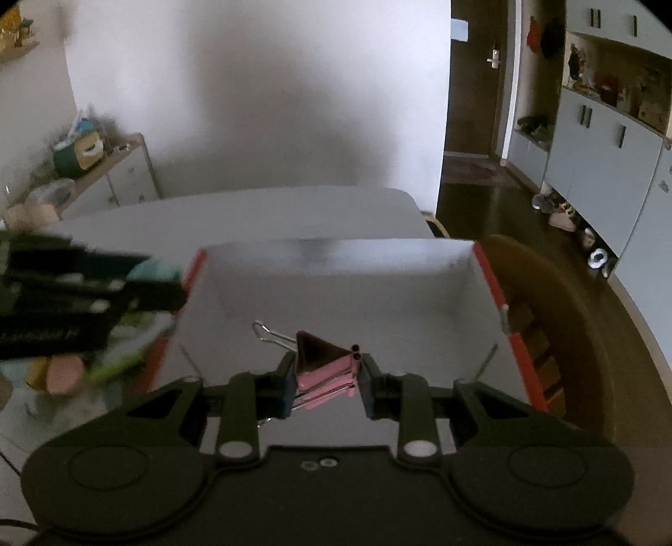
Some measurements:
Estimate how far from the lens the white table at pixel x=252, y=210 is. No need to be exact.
20 inches
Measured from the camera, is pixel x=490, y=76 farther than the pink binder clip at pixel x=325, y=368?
Yep
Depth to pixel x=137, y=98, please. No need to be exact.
33 inches
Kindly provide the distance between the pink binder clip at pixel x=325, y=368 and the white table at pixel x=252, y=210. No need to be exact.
17 inches
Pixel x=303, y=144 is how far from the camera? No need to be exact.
41 inches
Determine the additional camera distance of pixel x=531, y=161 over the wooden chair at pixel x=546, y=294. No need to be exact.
61 inches
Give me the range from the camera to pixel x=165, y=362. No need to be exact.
8 inches
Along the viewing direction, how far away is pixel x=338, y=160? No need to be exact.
43 inches
